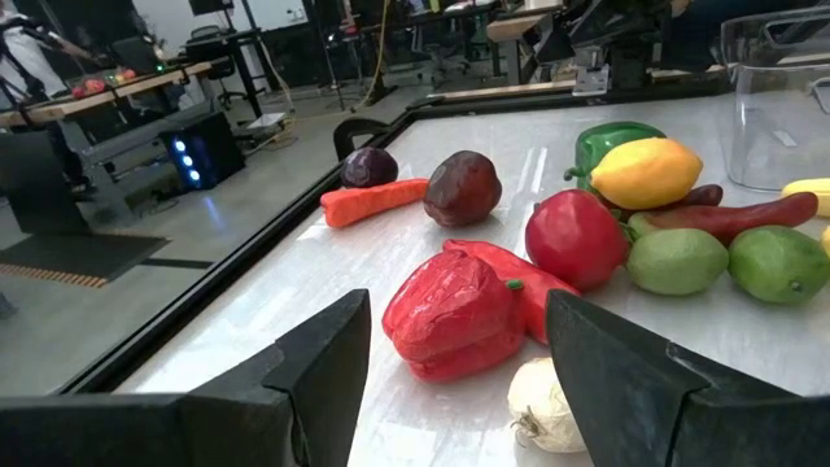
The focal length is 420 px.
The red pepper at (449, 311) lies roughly 12.5 cm from the fingertips.
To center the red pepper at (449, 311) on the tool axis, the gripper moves 0.6 cm right and 6.3 cm down.
